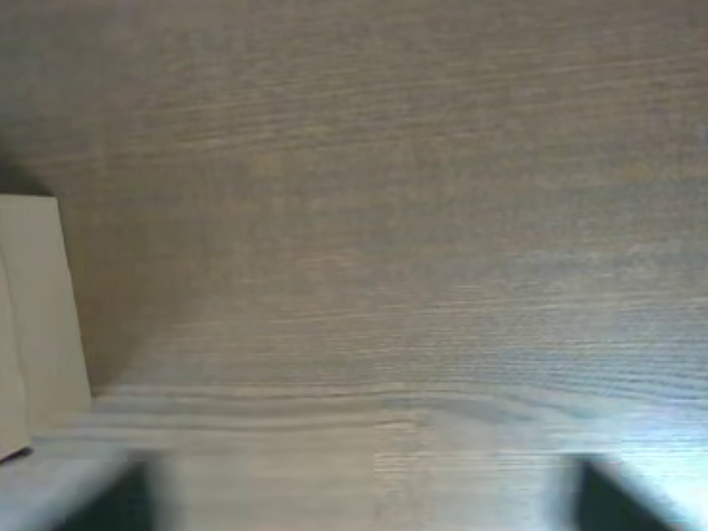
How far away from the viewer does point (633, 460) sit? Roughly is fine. About 14 inches
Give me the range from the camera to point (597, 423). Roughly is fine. About 14 inches
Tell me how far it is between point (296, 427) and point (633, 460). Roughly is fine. About 8 inches
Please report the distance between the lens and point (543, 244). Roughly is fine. About 14 inches
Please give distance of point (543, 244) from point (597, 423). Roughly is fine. About 4 inches
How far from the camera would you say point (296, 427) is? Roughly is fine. About 15 inches
